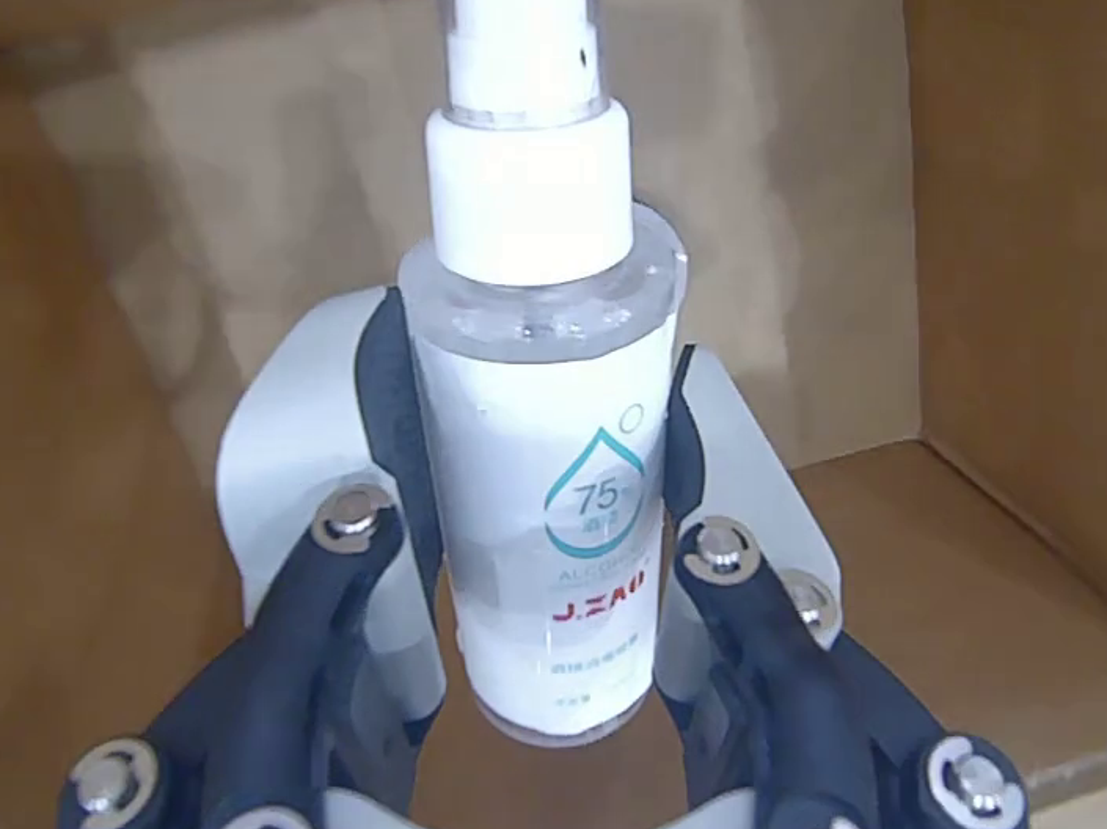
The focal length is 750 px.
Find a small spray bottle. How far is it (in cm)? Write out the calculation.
Position in the image: (547, 288)
Opposite edges: (400, 284), (680, 304)
Apparent size = √((680 - 400)² + (304 - 284)²) = 281 px
Real size ≈ 4.1 cm
Depth = focal length · real size / apparent size = 750 · 4.1 / 281 = 10.9 cm
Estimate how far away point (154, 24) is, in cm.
22.6
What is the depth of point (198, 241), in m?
0.256
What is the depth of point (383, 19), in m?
0.237
